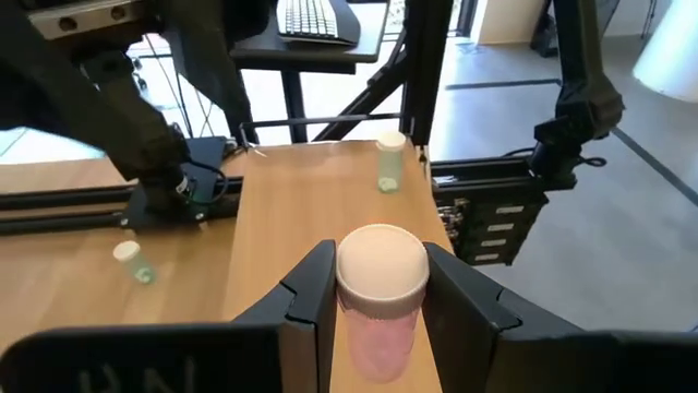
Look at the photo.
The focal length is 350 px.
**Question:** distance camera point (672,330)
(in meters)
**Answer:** around 1.280 m

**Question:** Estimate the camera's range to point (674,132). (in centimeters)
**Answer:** around 216.9 cm

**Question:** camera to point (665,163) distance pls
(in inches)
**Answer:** around 77.1 in

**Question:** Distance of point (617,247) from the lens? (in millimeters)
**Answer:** around 1547 mm

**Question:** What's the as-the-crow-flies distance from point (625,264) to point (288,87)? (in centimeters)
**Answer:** around 160.5 cm

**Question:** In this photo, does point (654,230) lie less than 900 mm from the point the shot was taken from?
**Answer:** no

